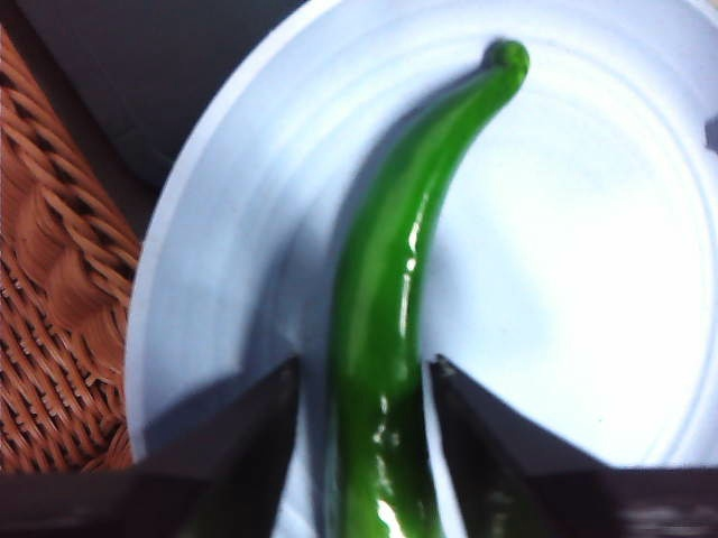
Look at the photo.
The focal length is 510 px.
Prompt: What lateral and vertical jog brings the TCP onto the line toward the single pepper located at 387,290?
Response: 0.2 in right, then 0.9 in up

